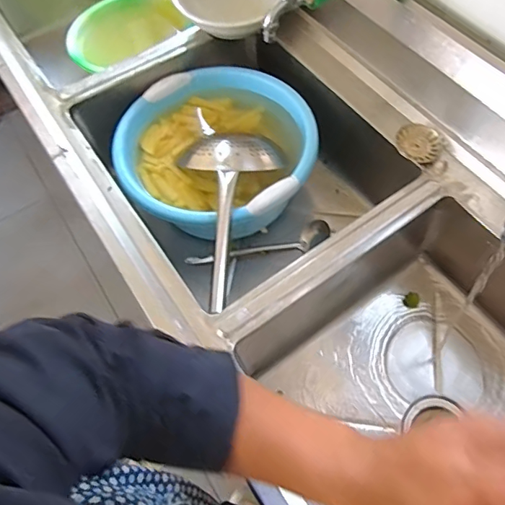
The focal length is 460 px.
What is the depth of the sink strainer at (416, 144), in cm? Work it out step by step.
Opposite edges: (394, 144), (444, 144)
Actual span: about 8.0 cm
Apparent span = 444 - 394 = 50 px
Distance from the camera = focal length * actual span / apparent span = 460 * 8.0 / 50 = 73.6 cm
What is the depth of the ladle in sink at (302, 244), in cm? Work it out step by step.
Opposite edges: (188, 264), (328, 223)
Actual span: about 27.4 cm
Apparent span = sqrt((328 - 188)^2 + (264 - 223)^2) = 146 px
Distance from the camera = focal length * actual span / apparent span = 460 * 27.4 / 146 = 86.3 cm
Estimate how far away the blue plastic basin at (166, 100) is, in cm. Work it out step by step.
Opposite edges: (111, 153), (318, 153)
Actual span: about 39.5 cm
Apparent span = 318 - 111 = 207 px
Distance from the camera = focal length * actual span / apparent span = 460 * 39.5 / 207 = 87.8 cm
